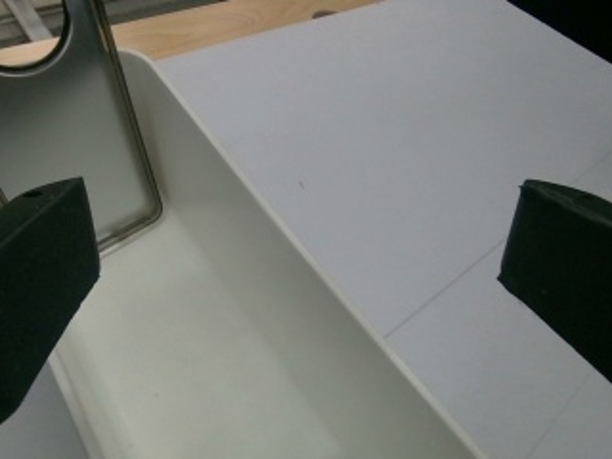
**Question:** Can you tell how far point (x=473, y=127) is from the camera? (Unit: m)
**Answer:** 0.398 m

**Question:** Which lies at a shorter distance from the camera: the white bin seen at (x=251, y=381) or point (x=383, y=305)?
**Answer:** the white bin seen at (x=251, y=381)

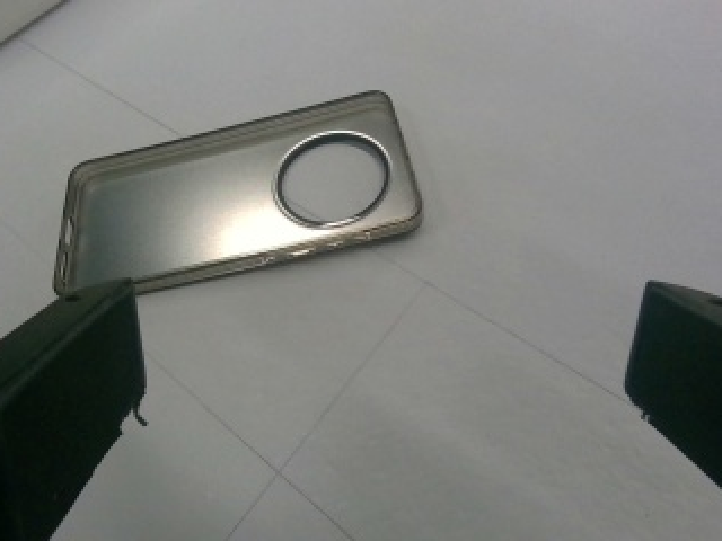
**Question:** Can you tell how far point (x=659, y=481) is from the camera? (Unit: m)
**Answer:** 0.162 m

**Question:** Which lies at a shorter distance from the camera: the phone case seen at (x=235, y=190) or point (x=693, y=393)?
**Answer:** point (x=693, y=393)

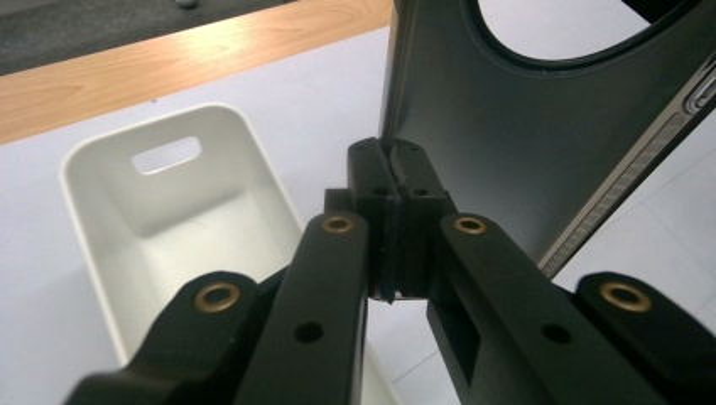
**Question:** Can you tell how far the open white bin seen at (x=181, y=220) is from the camera? (Unit: m)
**Answer:** 0.273 m

**Question:** Which lies at a shorter distance from the camera: point (x=156, y=100) or point (x=213, y=238)?
**Answer:** point (x=213, y=238)

